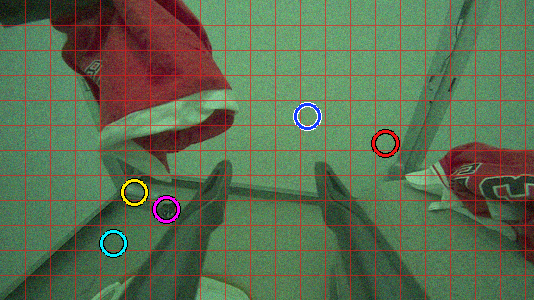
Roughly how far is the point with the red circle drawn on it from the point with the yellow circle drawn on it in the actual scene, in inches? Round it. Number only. 33
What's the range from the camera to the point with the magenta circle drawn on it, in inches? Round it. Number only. 28
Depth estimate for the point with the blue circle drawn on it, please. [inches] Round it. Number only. 25
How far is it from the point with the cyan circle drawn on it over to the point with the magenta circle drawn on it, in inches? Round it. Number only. 7
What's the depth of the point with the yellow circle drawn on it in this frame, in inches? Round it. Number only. 28
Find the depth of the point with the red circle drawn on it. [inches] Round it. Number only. 25
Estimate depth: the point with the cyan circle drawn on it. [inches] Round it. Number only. 25
